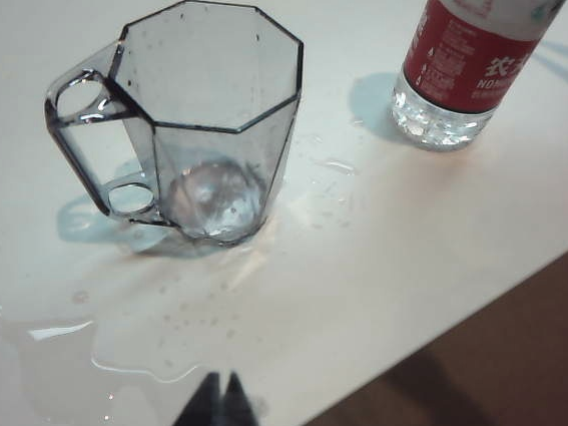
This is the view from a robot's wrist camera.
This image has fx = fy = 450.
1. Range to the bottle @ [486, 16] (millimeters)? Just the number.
225
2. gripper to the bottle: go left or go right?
right
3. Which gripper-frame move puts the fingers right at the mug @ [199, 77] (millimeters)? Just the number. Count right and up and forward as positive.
-26, +26, +168
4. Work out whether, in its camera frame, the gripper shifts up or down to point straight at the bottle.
up
